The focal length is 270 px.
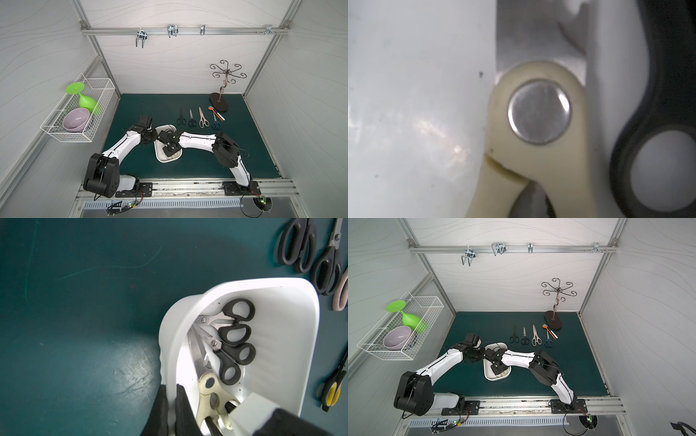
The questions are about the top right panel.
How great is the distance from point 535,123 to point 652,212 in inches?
1.98

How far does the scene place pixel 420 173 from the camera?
3.47 inches

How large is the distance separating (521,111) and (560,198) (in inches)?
0.98

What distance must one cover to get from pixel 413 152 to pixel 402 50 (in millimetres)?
30

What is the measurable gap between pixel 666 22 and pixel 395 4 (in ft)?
0.243

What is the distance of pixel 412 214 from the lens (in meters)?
0.091

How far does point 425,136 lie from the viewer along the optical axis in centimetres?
8.6

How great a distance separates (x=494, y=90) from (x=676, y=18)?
5.0cm

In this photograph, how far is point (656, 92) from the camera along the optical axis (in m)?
0.079

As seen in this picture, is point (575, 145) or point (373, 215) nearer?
point (575, 145)

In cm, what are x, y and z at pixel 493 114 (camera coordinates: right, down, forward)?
(-0.7, 0.2, 7.0)

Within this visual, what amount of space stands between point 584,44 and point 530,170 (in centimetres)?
3.5

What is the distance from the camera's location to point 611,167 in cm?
8.6

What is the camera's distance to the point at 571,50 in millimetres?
72

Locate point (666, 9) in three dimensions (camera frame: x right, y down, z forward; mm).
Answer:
(37, -23, 76)

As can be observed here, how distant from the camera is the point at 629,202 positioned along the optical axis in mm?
84

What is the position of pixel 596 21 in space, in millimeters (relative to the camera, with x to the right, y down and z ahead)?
(21, -22, 81)

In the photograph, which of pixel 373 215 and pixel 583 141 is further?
pixel 373 215

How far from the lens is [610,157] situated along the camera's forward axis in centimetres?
8.8

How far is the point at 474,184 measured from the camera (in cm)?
8.9
